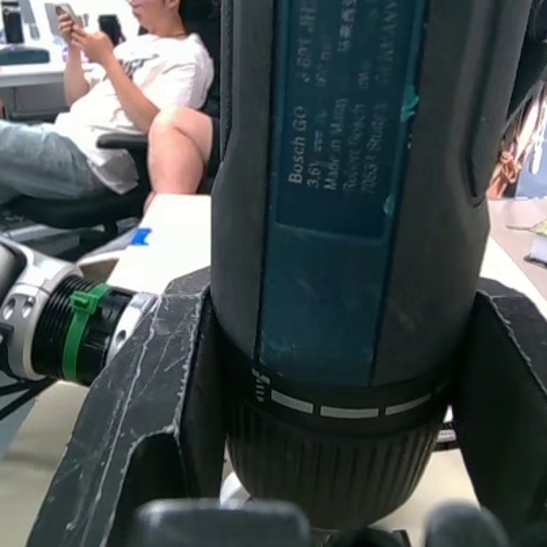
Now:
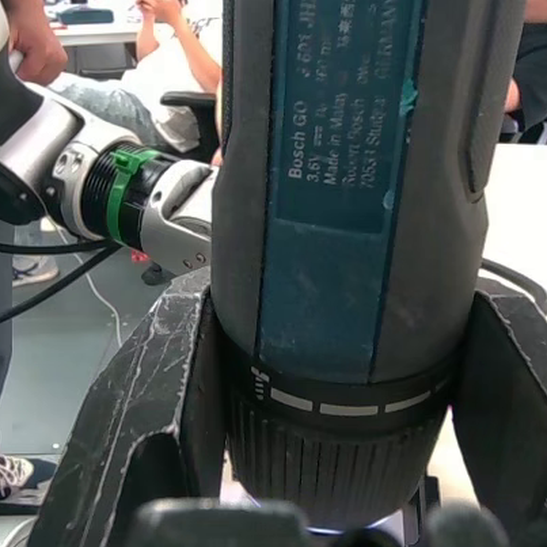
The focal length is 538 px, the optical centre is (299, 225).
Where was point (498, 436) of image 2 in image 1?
on the gripper
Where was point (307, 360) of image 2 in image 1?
on the gripper
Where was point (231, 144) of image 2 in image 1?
on the gripper
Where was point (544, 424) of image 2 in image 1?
on the gripper
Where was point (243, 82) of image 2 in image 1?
on the gripper
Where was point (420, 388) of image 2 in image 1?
on the gripper
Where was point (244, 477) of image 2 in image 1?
on the gripper
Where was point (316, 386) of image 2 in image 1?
on the gripper
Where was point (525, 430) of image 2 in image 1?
on the gripper
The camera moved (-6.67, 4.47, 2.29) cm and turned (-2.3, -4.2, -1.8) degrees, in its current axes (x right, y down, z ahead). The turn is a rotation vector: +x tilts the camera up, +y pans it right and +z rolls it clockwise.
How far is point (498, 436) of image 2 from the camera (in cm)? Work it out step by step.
Match in image 1: it moves with the camera, so can't triangulate
Estimated depth ≈ 6.9 cm
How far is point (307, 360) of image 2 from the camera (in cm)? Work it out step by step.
Match in image 1: it moves with the camera, so can't triangulate
Estimated depth ≈ 6.9 cm
